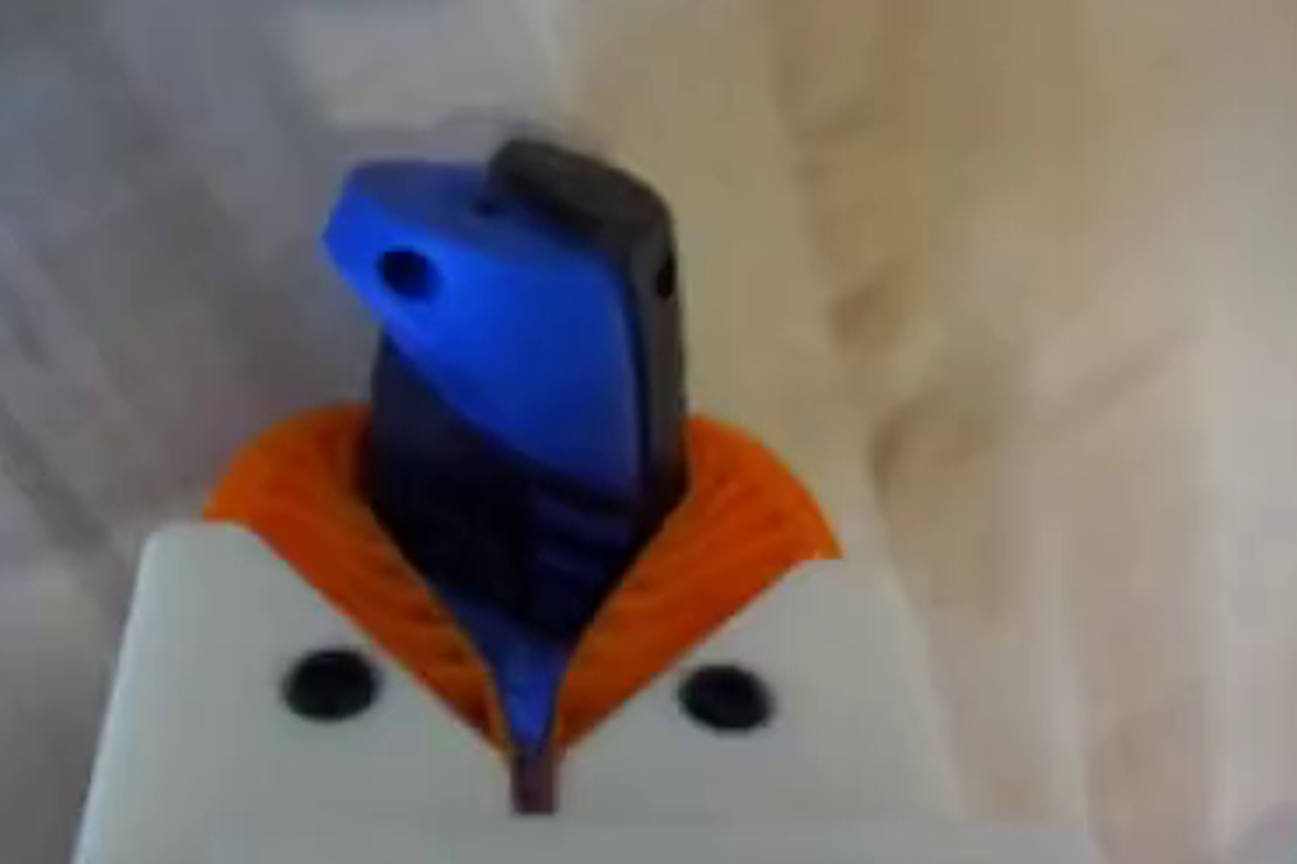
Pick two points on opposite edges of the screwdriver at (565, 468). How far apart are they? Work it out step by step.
Physical size ≈ 4.2 cm
Opposite edges: (369, 497), (684, 451)
Size in the image = √((684 − 369)² + (497 − 451)²) = 318 px
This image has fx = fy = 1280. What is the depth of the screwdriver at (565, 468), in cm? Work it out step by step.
Depth = focal length × physical size ÷ size in the image = 1280 × 4.2 ÷ 318 = 16.9 cm
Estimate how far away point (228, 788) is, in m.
0.12
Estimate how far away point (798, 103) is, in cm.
21.8
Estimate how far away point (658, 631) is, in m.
0.14
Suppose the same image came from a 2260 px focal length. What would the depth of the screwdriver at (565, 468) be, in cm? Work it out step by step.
Depth = focal length × physical size ÷ size in the image = 2260 × 4.2 ÷ 318 = 29.8 cm
